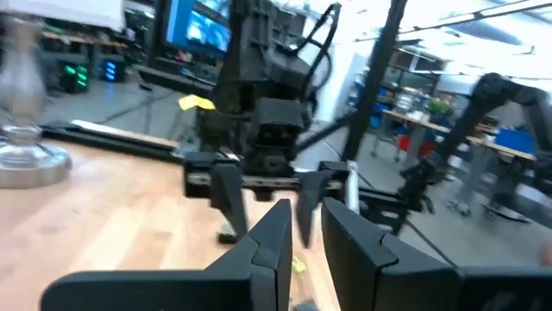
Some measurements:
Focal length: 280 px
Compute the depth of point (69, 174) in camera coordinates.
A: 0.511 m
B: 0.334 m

A

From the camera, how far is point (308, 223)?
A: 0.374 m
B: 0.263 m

B

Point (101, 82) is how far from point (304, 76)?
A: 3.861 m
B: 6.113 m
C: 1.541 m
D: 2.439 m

B

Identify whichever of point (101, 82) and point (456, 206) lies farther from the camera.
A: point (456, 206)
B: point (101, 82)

B

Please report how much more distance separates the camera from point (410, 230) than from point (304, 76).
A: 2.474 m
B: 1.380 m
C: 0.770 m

A

